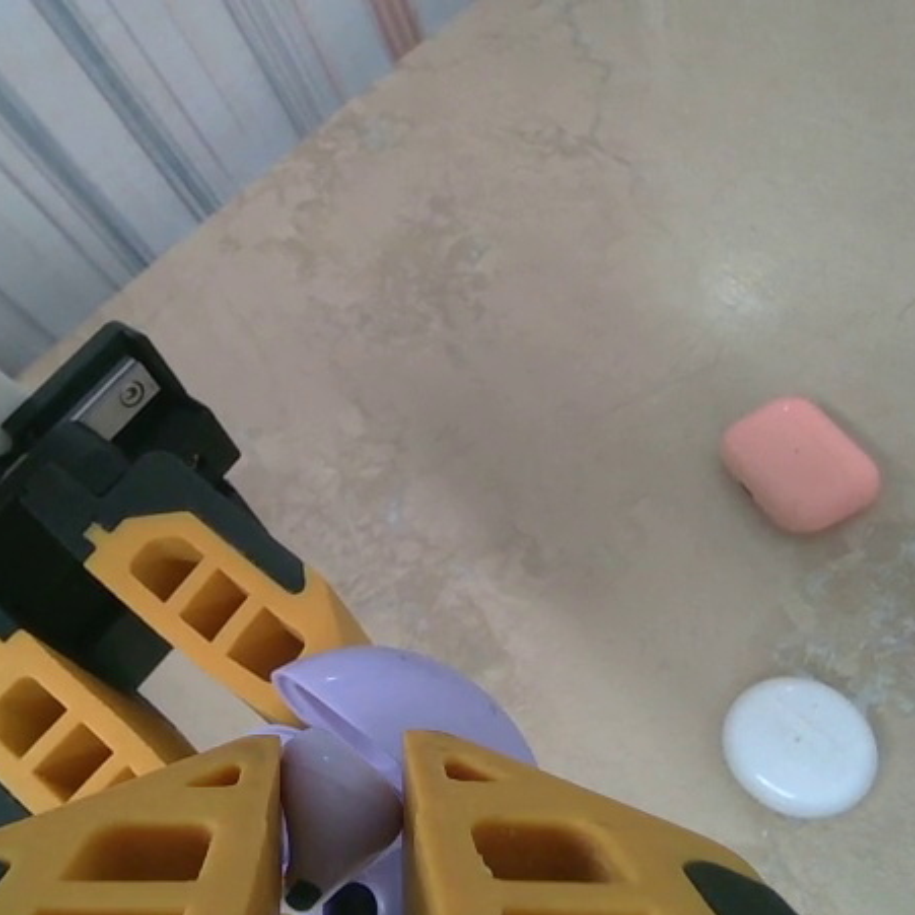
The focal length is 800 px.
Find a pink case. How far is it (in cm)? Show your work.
Location: (812, 477)
Edges: (749, 417), (848, 516)
Apparent size = sqrt((848 - 749)**2 + (516 - 417)**2) = 140 px
Physical size ~ 5.7 cm
Depth = focal length * physical size / apparent size = 800 * 5.7 / 140 = 32.6 cm
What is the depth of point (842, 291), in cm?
38.3
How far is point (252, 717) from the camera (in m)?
0.410
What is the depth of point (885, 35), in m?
0.445
